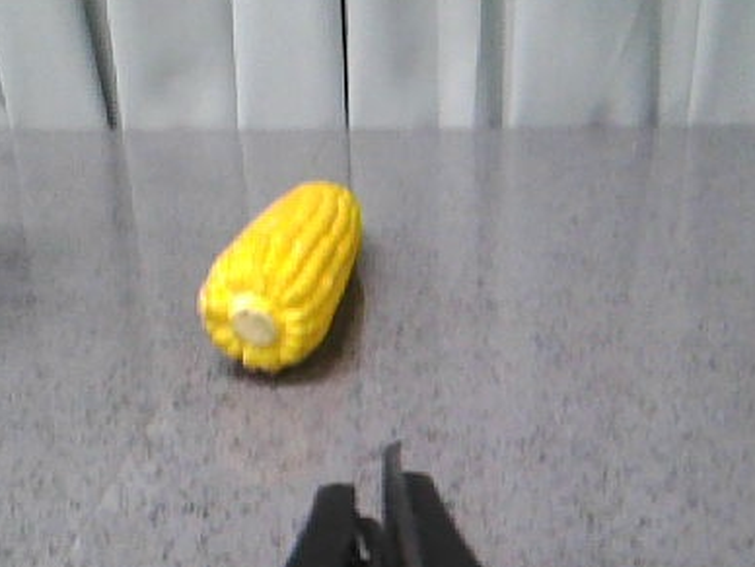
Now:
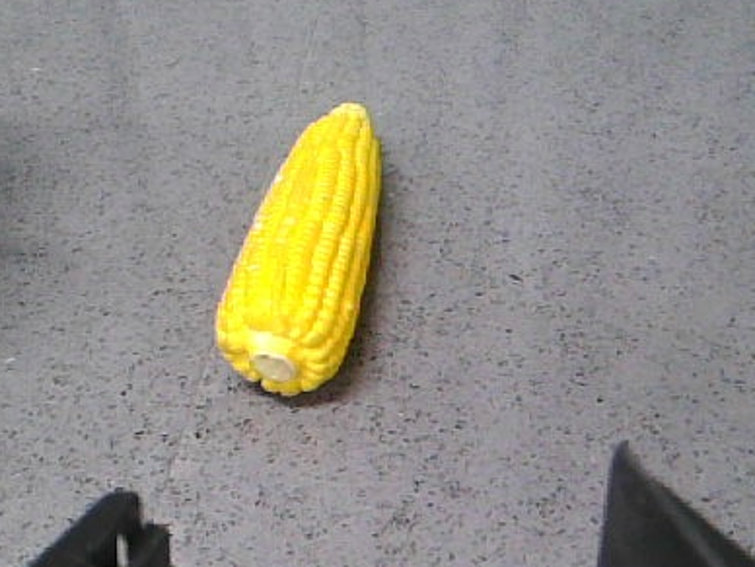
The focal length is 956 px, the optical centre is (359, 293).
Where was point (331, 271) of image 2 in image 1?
[312, 253]
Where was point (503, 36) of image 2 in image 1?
[475, 174]
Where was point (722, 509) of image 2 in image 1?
[703, 440]
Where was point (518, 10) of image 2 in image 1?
[489, 160]
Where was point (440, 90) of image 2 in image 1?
[419, 203]
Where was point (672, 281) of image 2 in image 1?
[641, 304]
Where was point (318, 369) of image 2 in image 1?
[297, 333]
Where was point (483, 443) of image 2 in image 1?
[461, 404]
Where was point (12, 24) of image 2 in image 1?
[30, 175]
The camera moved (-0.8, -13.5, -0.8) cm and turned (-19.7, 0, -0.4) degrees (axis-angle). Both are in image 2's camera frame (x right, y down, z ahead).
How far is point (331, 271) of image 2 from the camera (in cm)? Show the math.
Match in image 1: (312, 253)
Lens distortion: small
Corrected for the turn = (312, 253) rotated by (19.7, 0, 0.4) degrees = (310, -95)
Parallax in y = -95 − 271 = -366 px
Pixels from centre = -95 − 293 = -388 px
Depth = (focal length × move down − pixels from centre × move ahead) / parallax = (956 × (-13.5) − (-388) × (-0.8)) / (-366) = (-12906 − 310.4) / (-366) = -13216.4 / (-366) = 36.1 cm
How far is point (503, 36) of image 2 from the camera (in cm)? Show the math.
Match in image 1: (475, 174)
Lens distortion: small
Corrected for the turn = (475, 174) rotated by (19.7, 0, 0.4) degrees = (490, -189)
Parallax in y = -189 − 36 = -225 px
Pixels from centre = -189 − 293 = -482 px
Depth = (focal length × move down − pixels from centre × move ahead) / parallax = (956 × (-13.5) − (-482) × (-0.8)) / (-225) = (-12906 − 385.6) / (-225) = -13291.6 / (-225) = 59.1 cm
